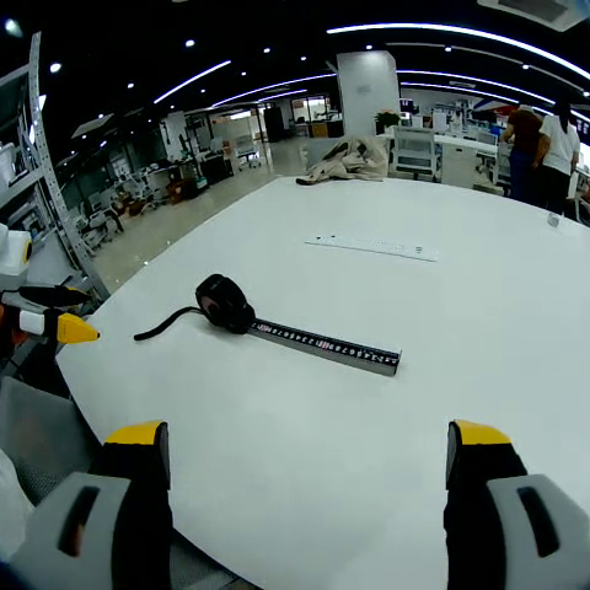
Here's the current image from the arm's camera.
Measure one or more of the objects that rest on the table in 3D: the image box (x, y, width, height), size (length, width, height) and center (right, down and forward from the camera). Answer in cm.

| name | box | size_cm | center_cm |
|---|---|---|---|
| black tape measure | [134, 274, 267, 102] | [41.6, 9.2, 8.2] | [-6.9, 4.0, 35.9] |

